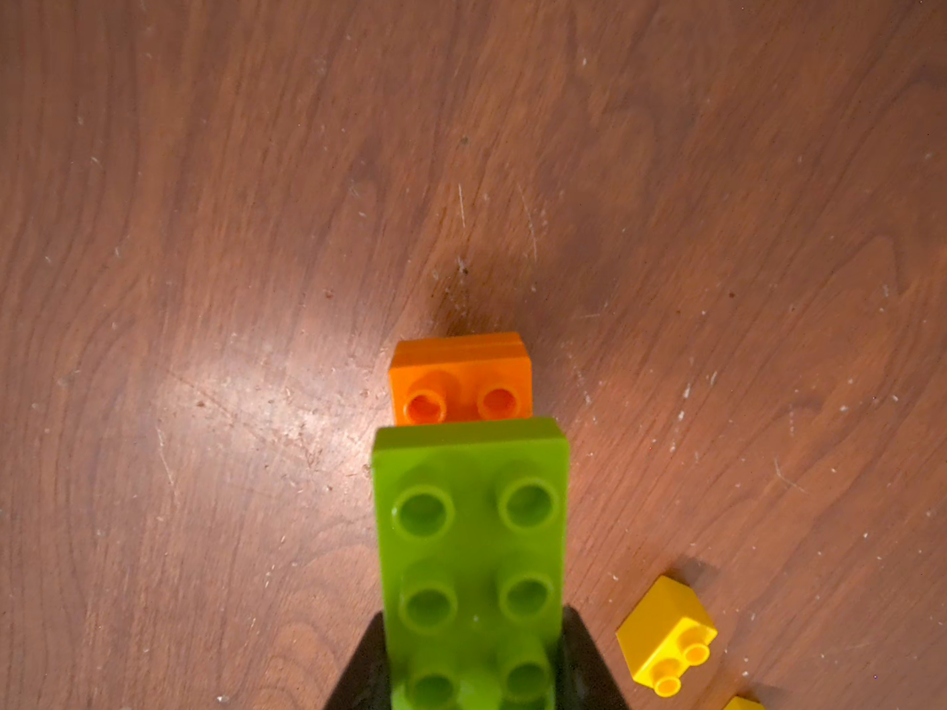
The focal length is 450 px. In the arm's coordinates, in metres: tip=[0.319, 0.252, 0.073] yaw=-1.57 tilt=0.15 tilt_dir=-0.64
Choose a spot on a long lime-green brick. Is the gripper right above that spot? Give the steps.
Long lime-green brick: at (473, 546)
Going straight down, the gripper lands at: (483, 639)
Gap right in the image ~ -0.003 m
Gap up in the image ~ 0.029 m
Image right, in the arm's axes = (cos(yaw), sin(yaw)) = (cos(-1.57), sin(-1.57)) = (0.001, -1.000)
Image up, in the arm's axes = (-sin(yaw), cos(yaw)) = (1.000, 0.001)
Move = gap right * image right + gap up * image up = -0.003 * (0.001, -1.000) + 0.029 * (1.000, 0.001) = (0.029, 0.003) m
New position = tip + move = (0.319, 0.252) + (0.029, 0.003) = (0.348, 0.255) m
Distance to move = sqrt(0.029**2 + 0.003**2) = 0.029 m
Lined up (within 0.02 m)? 0.029 >= 0.02, so no
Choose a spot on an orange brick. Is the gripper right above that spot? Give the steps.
Orange brick: at (462, 379)
Going straight down, the gripper lands at: (483, 639)
Gap right in the image ~ -0.003 m
Gap up in the image ~ 0.045 m
Image right, in the arm's axes = (cos(yaw), sin(yaw)) = (cos(-1.57), sin(-1.57)) = (0.001, -1.000)
Image up, in the arm's axes = (-sin(yaw), cos(yaw)) = (1.000, 0.001)
Move = gap right * image right + gap up * image up = -0.003 * (0.001, -1.000) + 0.045 * (1.000, 0.001) = (0.045, 0.003) m
New position = tip + move = (0.319, 0.252) + (0.045, 0.003) = (0.364, 0.255) m
Distance to move = sqrt(0.045**2 + 0.003**2) = 0.045 m
Lined up (within 0.02 m)? 0.045 >= 0.02, so no
